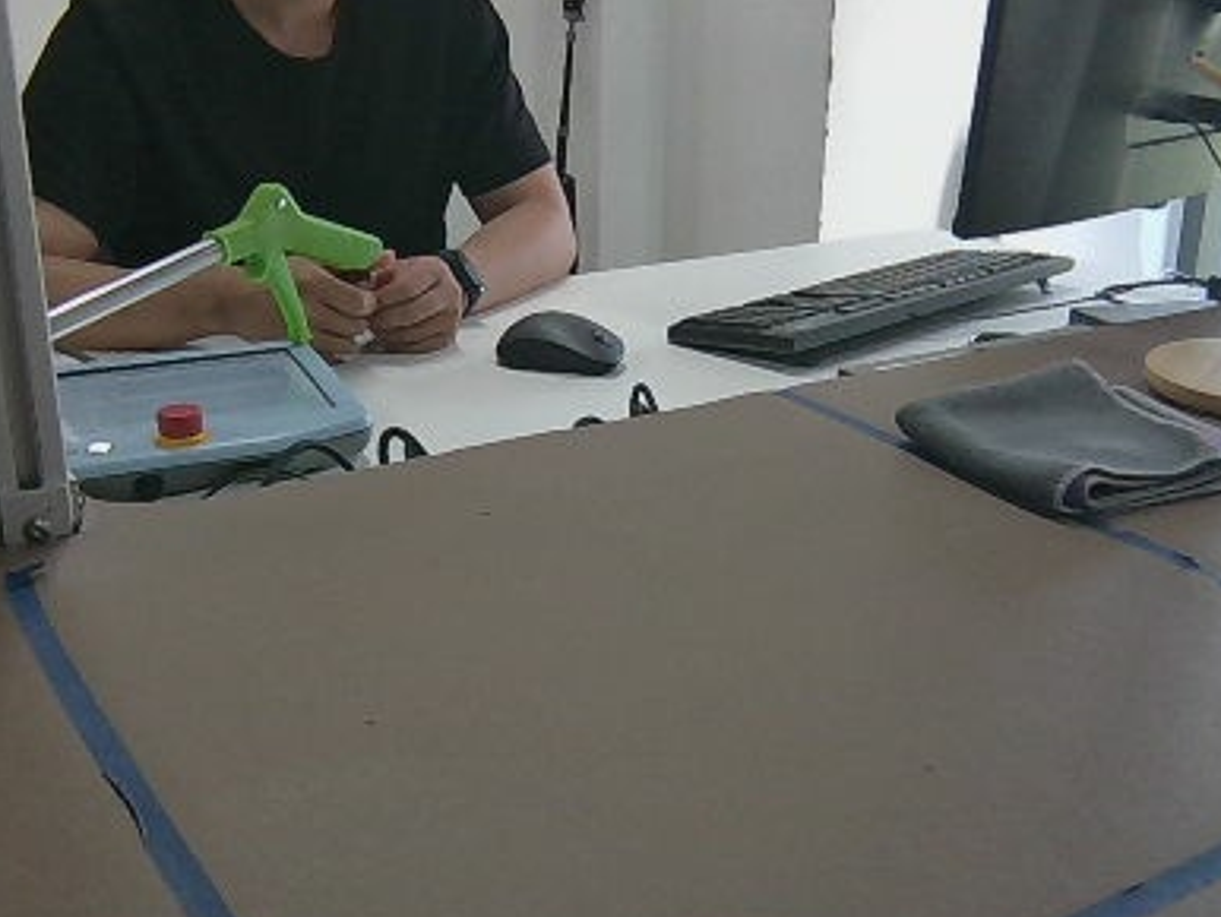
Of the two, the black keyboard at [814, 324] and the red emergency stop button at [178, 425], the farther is the black keyboard.
